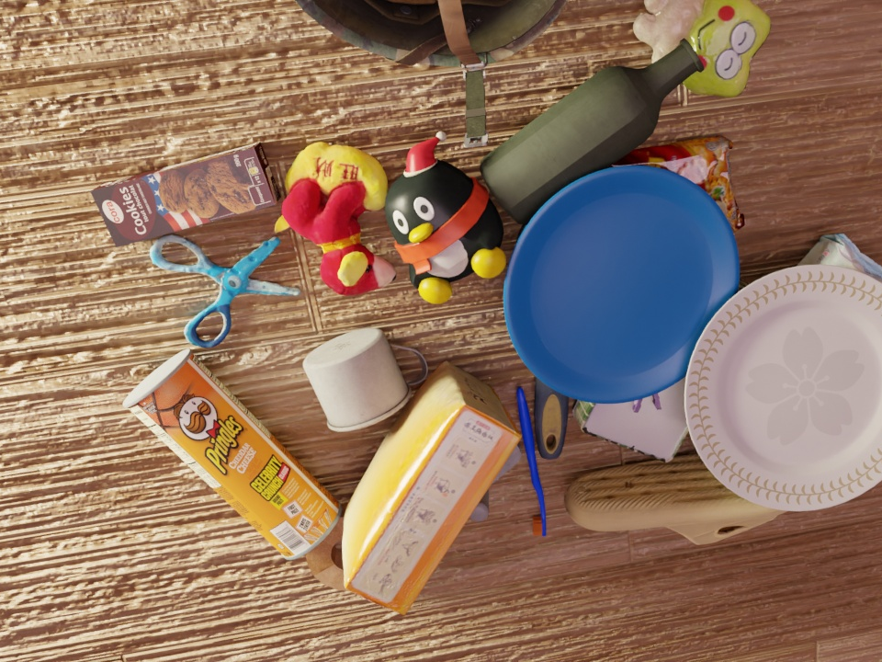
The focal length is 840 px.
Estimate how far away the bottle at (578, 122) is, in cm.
73.3
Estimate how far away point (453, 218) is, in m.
0.69
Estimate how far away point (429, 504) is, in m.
0.75
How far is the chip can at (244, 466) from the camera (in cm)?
80.8
